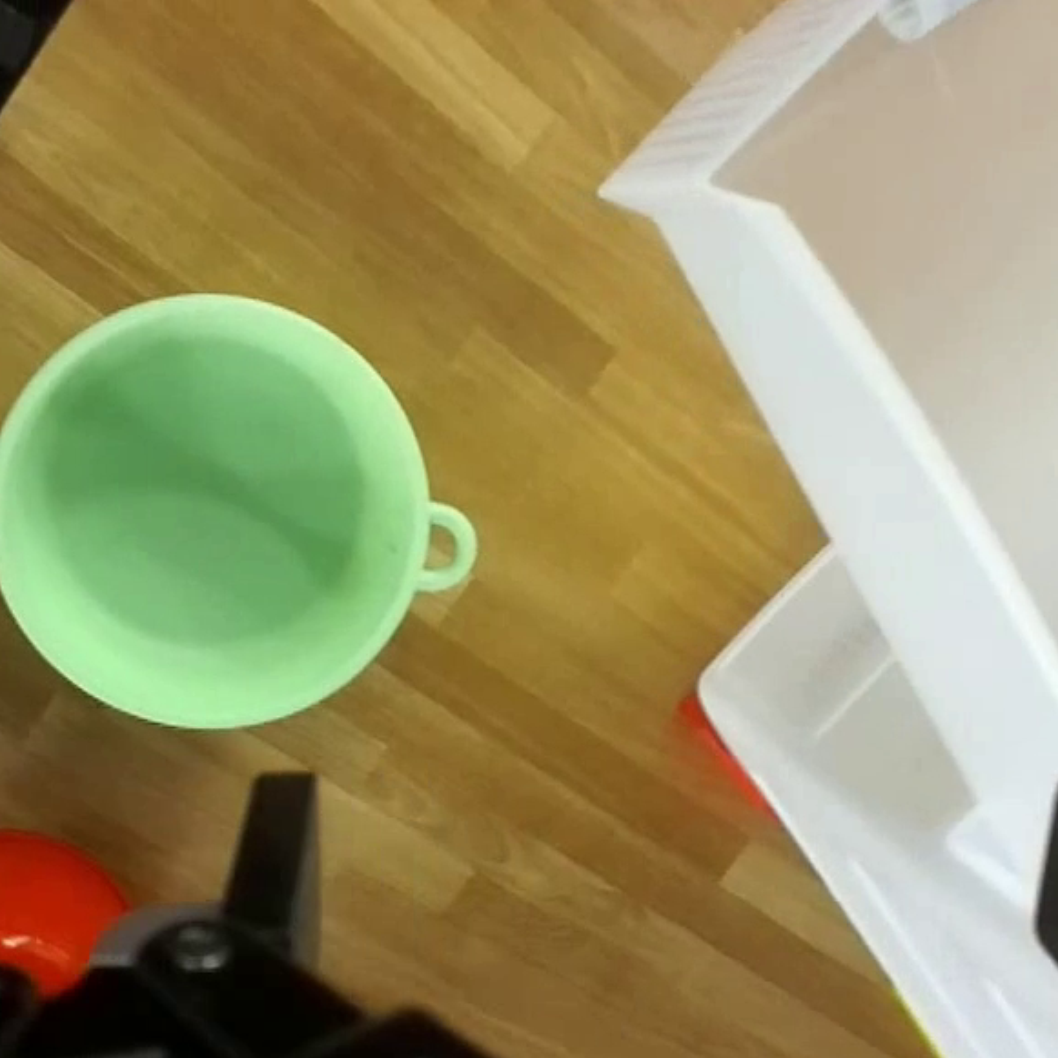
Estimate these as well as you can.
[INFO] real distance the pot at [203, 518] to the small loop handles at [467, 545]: 0.104 m
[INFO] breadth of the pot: 0.157 m
